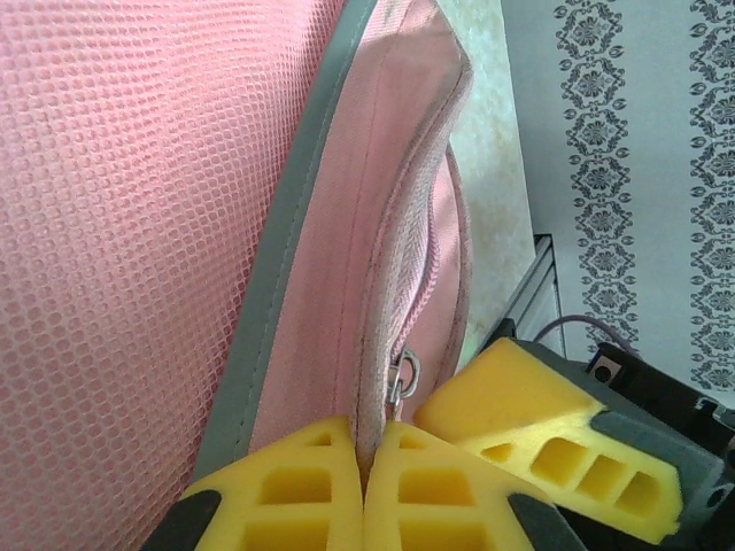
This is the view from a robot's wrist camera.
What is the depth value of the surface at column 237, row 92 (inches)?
The depth is 6.2 inches.
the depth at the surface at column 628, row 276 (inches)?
Roughly 24.5 inches from the viewpoint.
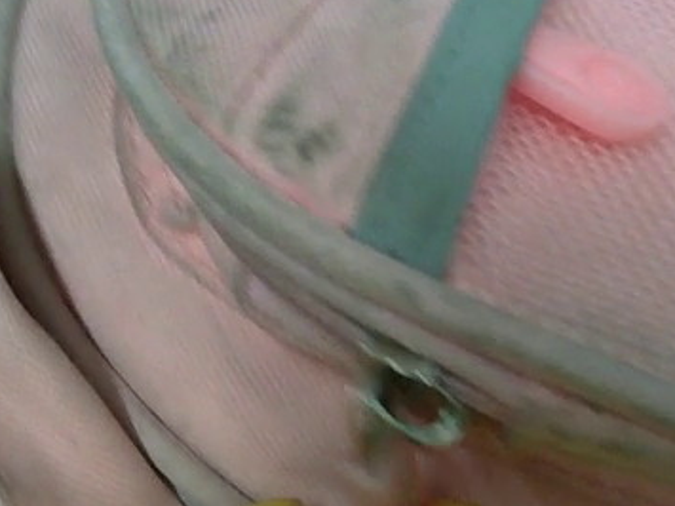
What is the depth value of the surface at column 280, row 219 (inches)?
The depth is 3.1 inches.
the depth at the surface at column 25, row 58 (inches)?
Roughly 4.3 inches from the viewpoint.
